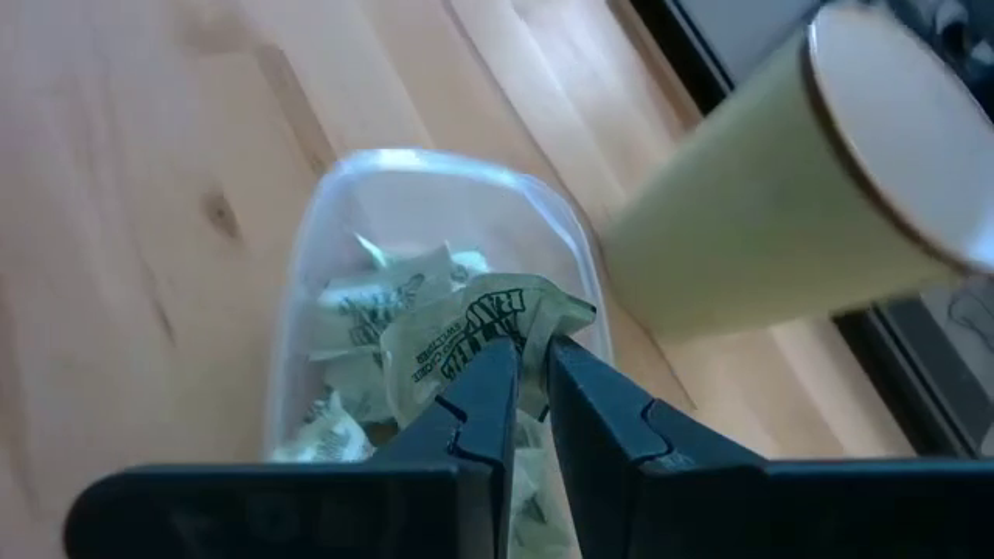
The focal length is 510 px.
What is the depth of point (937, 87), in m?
0.17
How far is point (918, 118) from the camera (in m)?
0.16
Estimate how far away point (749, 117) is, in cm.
16.2
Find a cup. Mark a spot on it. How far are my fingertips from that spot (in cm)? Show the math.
Where the fingertips would meet: pixel (543, 362), depth: about 10.9 cm
Cup: pixel (813, 210), depth: about 14.5 cm
Ahead = object depth - fingertip depth = 14.5 - 10.9 = 3.6 cm
Right of the fingertips: about 8.1 cm
Down from the fingertips: about -3.7 cm
Straight-line distance = sqrt(ahead^2 + right^2 + down^2) = sqrt(3.6^2 + 8.1^2 + (-3.7)^2) = 9.6 cm
